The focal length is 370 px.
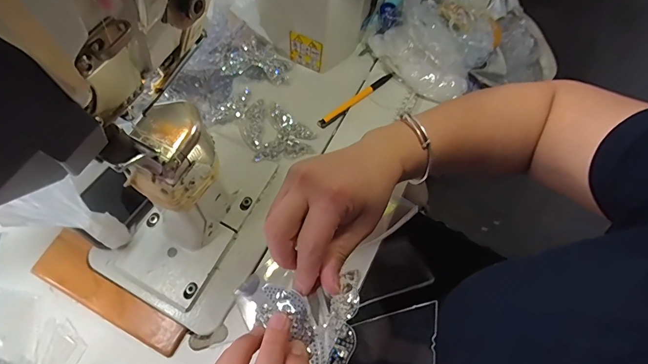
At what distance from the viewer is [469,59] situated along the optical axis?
47.4 cm

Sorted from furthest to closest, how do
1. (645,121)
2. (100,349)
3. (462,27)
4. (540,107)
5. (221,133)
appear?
1. (462,27)
2. (221,133)
3. (100,349)
4. (540,107)
5. (645,121)

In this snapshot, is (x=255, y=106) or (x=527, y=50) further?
(x=527, y=50)

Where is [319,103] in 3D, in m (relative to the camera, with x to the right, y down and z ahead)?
(-0.008, -0.113, 0.520)

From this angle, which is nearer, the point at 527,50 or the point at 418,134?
the point at 418,134

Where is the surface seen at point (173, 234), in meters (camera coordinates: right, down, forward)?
(-0.173, 0.060, 0.419)

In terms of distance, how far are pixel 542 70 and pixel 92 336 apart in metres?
0.728

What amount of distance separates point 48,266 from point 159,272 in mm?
130

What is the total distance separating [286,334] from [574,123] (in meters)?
0.289

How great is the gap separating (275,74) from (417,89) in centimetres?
19.8

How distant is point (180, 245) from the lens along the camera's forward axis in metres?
0.415

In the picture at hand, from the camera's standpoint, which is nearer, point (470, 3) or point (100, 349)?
point (100, 349)

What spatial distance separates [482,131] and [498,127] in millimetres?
14

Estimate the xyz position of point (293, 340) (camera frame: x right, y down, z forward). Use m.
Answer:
(-0.020, 0.102, 0.245)

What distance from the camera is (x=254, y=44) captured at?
502 mm

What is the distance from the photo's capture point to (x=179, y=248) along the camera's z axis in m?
0.415

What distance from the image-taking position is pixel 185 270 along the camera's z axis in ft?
1.343

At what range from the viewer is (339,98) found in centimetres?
53.3

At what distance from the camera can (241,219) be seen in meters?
0.441

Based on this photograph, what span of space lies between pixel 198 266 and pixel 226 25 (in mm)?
329

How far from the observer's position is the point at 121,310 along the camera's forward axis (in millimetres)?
399

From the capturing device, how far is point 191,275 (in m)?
0.408

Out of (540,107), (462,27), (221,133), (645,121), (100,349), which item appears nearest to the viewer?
(645,121)
